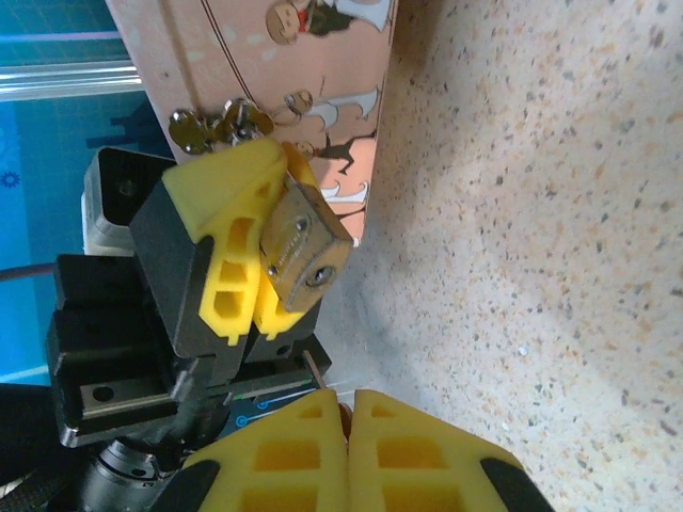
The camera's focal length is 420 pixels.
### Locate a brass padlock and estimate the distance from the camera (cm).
(304, 251), 11.5 centimeters

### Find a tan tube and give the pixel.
I can't answer that: there isn't a tan tube in the photo.

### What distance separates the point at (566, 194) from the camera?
The point at (566, 194) sits 12.0 centimeters from the camera.

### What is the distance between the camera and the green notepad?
I can't tell, because I don't see any green notepad.

